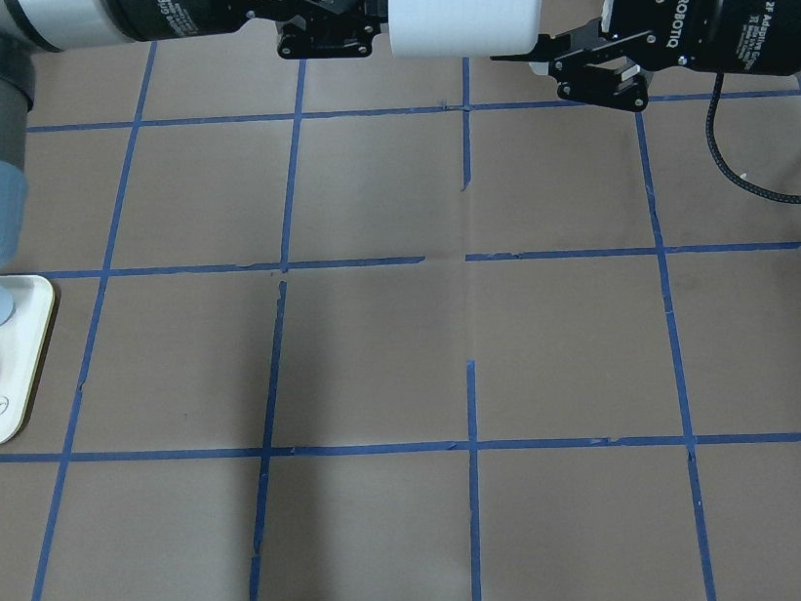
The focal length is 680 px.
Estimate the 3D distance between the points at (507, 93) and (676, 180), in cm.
26.9
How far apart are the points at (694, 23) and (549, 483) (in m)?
0.533
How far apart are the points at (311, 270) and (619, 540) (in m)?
0.492
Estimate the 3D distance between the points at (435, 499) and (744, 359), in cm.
39.7
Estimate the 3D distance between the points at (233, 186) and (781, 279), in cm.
73.3
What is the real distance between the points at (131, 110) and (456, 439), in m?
0.686
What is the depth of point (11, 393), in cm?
83.8
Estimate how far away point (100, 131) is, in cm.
99.8
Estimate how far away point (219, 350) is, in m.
0.852
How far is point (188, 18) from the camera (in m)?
0.362
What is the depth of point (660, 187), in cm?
91.0
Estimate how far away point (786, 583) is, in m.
0.713
